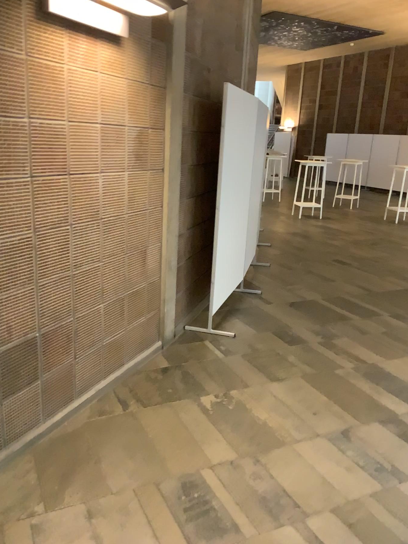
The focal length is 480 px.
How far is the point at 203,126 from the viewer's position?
4.04 m

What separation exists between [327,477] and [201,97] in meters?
2.94

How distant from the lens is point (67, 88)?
2.28m

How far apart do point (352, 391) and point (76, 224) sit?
2.02 metres

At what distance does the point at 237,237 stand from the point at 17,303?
274cm

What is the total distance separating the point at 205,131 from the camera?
409 centimetres

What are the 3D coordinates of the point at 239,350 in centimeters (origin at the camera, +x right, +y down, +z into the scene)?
(27, 60, 367)

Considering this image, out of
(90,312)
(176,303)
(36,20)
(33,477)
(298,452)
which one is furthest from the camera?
(176,303)

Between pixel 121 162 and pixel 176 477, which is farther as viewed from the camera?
pixel 121 162

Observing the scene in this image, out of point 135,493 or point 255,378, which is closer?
point 135,493

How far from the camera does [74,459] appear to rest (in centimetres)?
235

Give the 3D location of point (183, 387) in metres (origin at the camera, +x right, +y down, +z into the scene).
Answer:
(-0.13, 0.74, 3.09)

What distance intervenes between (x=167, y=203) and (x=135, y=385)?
1.27 meters

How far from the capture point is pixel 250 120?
421 centimetres

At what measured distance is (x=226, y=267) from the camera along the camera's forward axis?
4.50 m

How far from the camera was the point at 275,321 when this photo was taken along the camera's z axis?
169 inches

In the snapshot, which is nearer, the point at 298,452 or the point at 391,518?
the point at 391,518

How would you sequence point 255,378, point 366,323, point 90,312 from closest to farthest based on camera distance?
point 90,312, point 255,378, point 366,323

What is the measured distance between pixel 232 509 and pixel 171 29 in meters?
2.78

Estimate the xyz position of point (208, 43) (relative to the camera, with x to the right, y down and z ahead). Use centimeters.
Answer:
(3, -182, 382)

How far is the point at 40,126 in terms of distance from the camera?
2164mm

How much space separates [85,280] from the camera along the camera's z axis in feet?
8.71

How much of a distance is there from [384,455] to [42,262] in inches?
78.1
